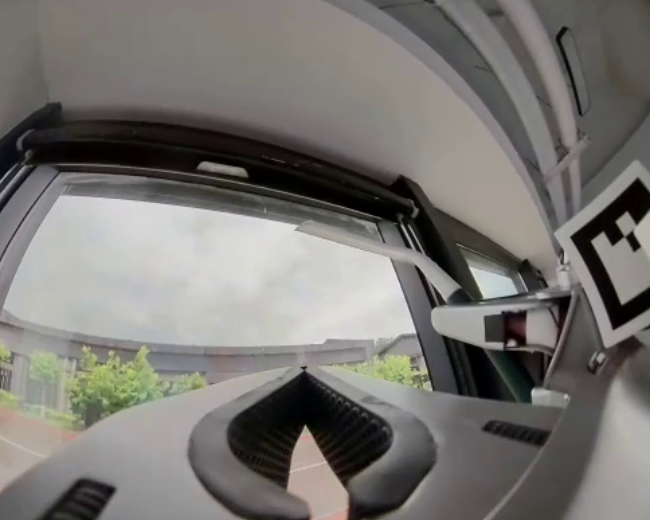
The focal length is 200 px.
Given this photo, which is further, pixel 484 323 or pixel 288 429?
pixel 484 323

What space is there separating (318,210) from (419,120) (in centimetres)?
32.7

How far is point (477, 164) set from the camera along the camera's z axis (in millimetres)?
544

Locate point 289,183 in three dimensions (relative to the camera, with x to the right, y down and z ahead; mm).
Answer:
(-60, -135, 340)

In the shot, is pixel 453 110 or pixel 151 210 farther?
pixel 453 110

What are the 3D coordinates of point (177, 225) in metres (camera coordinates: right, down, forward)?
(-0.259, -0.065, 0.303)

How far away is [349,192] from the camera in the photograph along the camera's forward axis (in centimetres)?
39.5

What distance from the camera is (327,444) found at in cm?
7.9

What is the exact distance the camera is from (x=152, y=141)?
219 millimetres

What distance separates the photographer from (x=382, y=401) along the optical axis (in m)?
0.069

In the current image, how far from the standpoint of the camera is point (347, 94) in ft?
1.144

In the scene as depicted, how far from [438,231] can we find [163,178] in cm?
59.5

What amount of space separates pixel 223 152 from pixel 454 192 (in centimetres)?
71.4

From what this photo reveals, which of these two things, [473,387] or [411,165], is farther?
[411,165]

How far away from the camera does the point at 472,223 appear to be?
82.8 cm

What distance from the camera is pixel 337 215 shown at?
495 mm

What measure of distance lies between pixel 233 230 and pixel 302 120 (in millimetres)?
273
